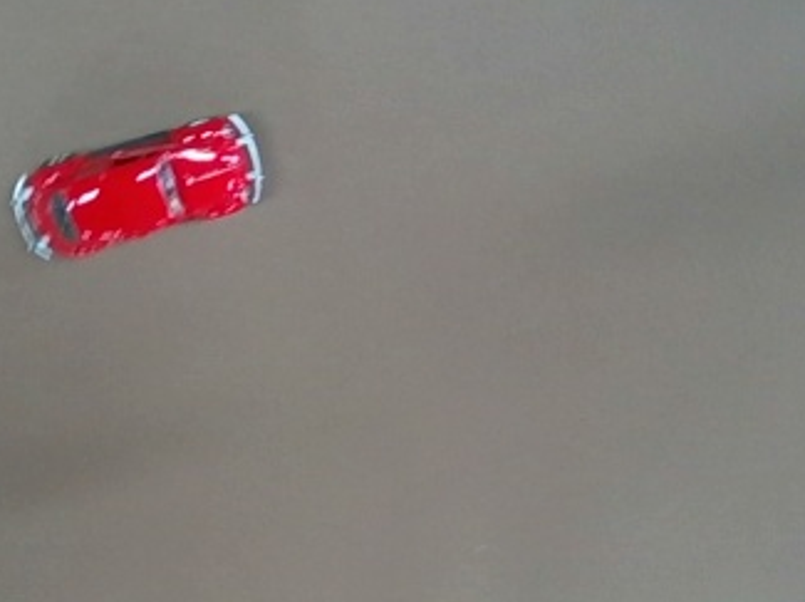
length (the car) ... 4.7 in
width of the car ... 1.7 in
